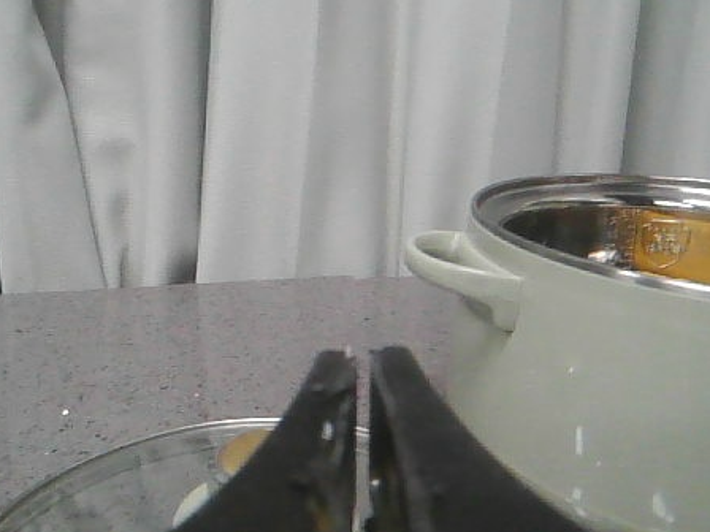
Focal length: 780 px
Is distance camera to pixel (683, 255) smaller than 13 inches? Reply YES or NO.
NO.
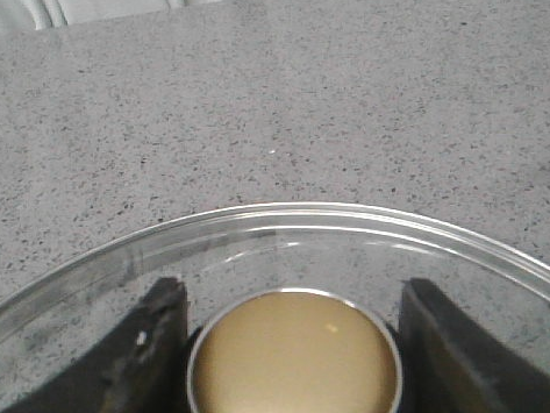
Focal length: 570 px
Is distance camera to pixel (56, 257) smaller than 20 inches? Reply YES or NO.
YES.
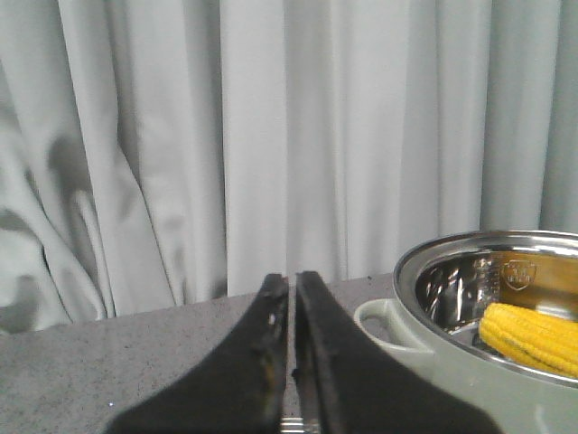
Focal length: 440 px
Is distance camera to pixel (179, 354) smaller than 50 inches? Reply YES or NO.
YES.
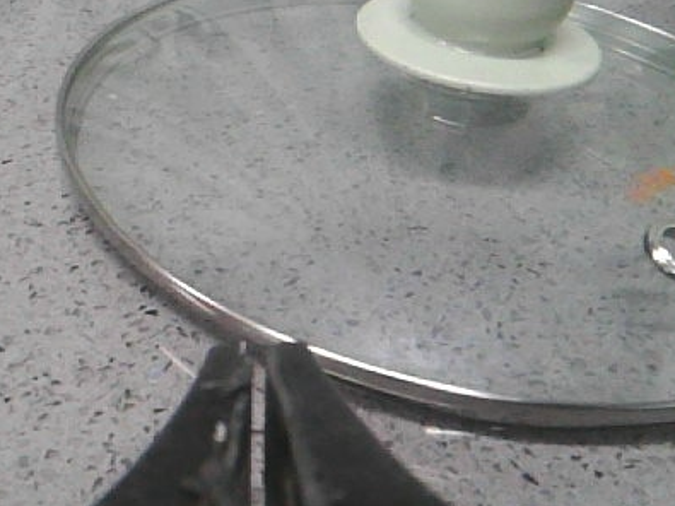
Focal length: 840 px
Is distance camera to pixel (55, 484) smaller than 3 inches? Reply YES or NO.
NO.
